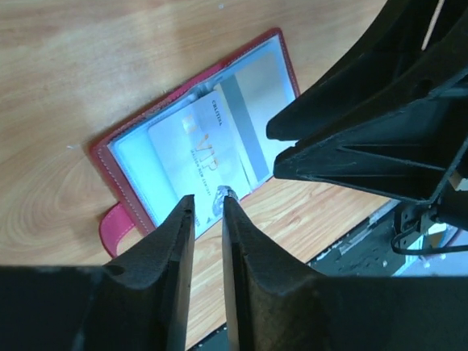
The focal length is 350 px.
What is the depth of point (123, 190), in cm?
21.1
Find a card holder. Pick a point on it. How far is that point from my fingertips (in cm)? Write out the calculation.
Where the fingertips would meet: at (207, 201), depth ~ 14.9 cm
Card holder: at (244, 89), depth ~ 23.8 cm
Forward = object depth - fingertip depth = 23.8 - 14.9 = 8.9 cm
Right of the fingertips ~ 2.4 cm
Down from the fingertips ~ -6.6 cm
Straight-line distance = sqrt(forward**2 + right**2 + down**2) = sqrt(8.9**2 + 2.4**2 + (-6.6)**2) = 11.3 cm
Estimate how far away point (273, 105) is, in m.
0.258
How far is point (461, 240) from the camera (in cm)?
53.3
